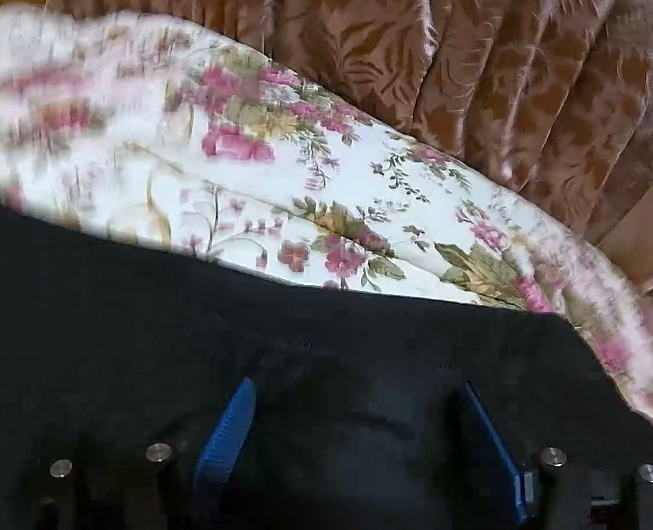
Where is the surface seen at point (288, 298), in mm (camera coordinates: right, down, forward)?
(-17, 15, 158)

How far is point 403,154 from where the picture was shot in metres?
0.342

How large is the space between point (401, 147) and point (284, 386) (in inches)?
11.96

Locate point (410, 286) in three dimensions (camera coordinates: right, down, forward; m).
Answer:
(0.046, 0.012, 0.193)

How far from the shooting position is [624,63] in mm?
267

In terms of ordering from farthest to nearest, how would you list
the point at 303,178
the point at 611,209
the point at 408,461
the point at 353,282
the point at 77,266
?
the point at 611,209 → the point at 303,178 → the point at 353,282 → the point at 77,266 → the point at 408,461

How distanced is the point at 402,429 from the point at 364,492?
3.0 cm

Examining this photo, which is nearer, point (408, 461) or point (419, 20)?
point (408, 461)

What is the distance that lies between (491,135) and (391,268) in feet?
1.097

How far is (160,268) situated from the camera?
0.491ft

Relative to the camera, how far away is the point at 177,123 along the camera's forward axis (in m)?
0.250

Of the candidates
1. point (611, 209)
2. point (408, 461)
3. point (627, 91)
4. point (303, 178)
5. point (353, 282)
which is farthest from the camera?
point (611, 209)

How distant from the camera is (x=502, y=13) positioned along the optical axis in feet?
0.974

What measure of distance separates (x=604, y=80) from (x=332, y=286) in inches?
17.07

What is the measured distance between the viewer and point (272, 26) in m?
0.410

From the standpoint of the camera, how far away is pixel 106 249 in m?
0.146

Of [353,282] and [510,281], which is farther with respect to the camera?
[510,281]

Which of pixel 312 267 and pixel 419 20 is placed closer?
pixel 312 267

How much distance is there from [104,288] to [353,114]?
34.7 cm

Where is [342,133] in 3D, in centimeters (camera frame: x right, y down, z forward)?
(1.4, -12.5, 32.6)

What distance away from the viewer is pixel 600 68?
0.975ft

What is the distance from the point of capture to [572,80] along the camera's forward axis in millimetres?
319

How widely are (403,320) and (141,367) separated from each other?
0.116m
